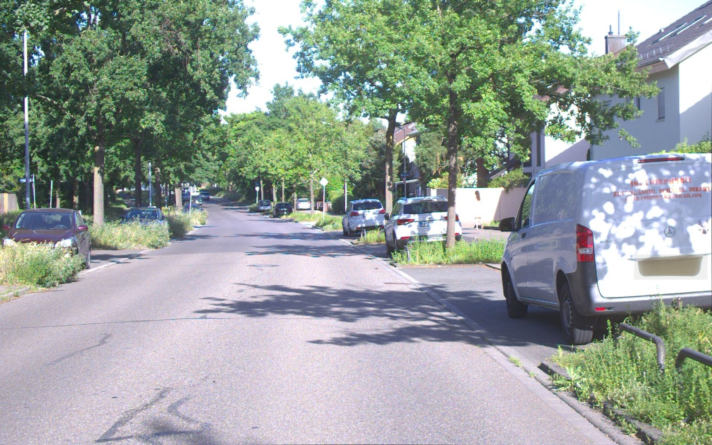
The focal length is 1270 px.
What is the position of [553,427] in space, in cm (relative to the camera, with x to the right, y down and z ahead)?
(137, 142, 868)

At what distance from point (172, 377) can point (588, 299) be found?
14.3 feet

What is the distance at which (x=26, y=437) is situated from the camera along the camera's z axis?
8.23 meters

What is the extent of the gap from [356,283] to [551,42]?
8849mm

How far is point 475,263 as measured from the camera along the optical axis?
28.8m

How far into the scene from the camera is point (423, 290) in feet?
70.3

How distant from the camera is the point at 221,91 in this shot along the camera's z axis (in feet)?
140

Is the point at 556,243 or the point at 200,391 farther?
the point at 556,243

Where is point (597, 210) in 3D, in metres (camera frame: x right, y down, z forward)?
(2.40, -0.07, 12.50)

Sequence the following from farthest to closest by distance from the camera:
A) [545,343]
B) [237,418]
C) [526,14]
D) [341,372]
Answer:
[526,14], [545,343], [341,372], [237,418]

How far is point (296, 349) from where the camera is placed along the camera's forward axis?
13.1 metres

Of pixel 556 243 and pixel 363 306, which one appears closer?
pixel 556 243

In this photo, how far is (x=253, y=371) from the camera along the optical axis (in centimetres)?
1137

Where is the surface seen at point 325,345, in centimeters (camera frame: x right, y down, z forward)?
(-30, 133, 1341)

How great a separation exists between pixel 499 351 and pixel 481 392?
3.03 metres

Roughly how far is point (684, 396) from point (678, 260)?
171 inches

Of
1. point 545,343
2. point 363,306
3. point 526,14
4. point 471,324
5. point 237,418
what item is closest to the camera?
point 237,418

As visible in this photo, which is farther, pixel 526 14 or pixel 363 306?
pixel 526 14

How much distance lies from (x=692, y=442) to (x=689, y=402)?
81cm

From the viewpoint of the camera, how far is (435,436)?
27.2ft

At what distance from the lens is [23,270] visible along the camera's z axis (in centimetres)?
2380

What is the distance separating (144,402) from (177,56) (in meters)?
36.8

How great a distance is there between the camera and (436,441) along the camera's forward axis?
812 cm
